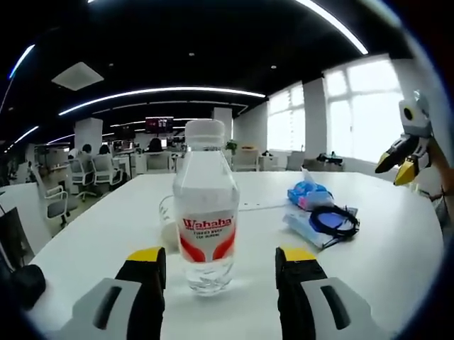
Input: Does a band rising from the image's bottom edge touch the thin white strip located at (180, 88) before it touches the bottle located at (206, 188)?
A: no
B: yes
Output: A
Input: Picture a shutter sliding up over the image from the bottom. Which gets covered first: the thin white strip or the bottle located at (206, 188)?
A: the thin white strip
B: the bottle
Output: B
